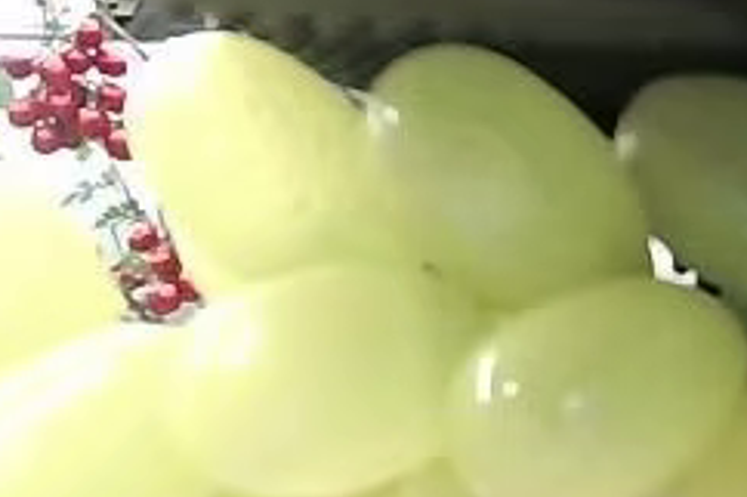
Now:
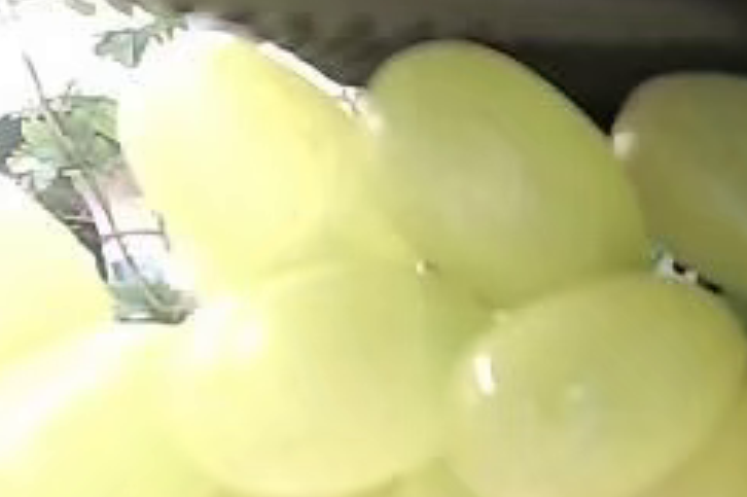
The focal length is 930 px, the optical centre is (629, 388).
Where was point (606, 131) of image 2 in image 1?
moved
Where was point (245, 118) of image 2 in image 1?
moved
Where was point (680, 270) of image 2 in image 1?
moved
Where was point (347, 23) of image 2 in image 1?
on the gripper
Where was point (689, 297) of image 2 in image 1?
moved
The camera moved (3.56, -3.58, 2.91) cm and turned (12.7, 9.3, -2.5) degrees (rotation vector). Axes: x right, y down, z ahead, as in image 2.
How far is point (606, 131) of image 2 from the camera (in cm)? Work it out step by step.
Same point in image 1: it moved, so can't triangulate
Depth by eye ≈ 8.3 cm
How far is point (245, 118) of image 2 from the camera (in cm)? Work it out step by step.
Same point in image 1: it moved, so can't triangulate
Depth by eye ≈ 7.6 cm
